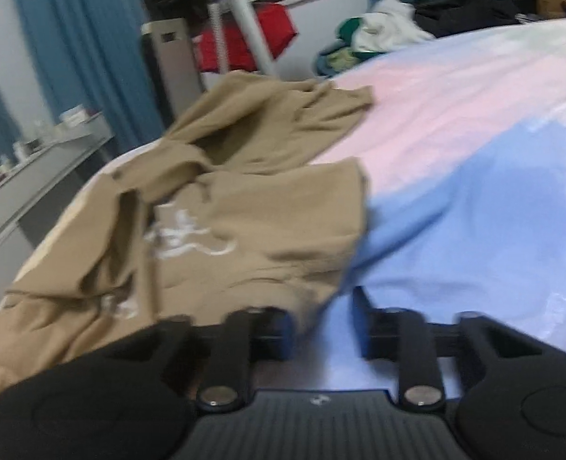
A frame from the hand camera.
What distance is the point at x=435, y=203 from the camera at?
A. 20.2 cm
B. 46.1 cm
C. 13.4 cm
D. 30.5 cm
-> A
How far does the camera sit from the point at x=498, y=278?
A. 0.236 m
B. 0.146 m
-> B
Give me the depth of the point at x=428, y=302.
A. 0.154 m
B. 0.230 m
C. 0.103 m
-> A
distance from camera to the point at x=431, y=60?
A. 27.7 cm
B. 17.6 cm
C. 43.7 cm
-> C
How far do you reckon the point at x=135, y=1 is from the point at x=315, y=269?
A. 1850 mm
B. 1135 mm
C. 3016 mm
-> A
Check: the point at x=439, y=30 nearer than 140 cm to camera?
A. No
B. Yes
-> B
